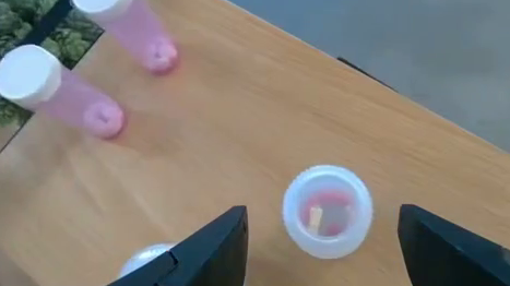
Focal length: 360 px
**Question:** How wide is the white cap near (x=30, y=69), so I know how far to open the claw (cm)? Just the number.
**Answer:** 2.7

